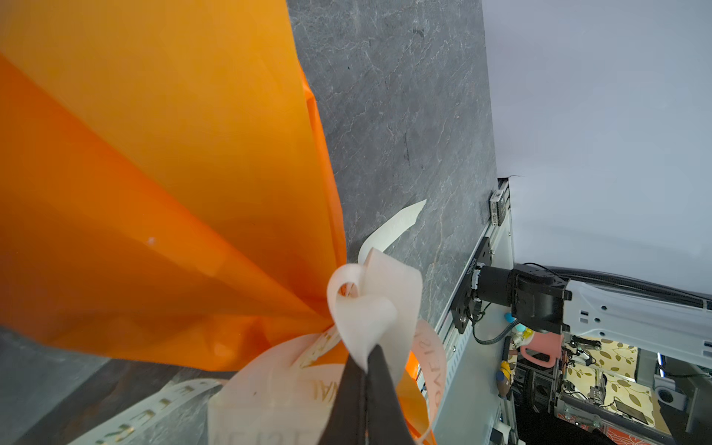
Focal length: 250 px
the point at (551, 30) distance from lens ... 17.7 in
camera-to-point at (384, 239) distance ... 10.6 in
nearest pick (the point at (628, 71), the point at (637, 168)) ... The point at (628, 71)
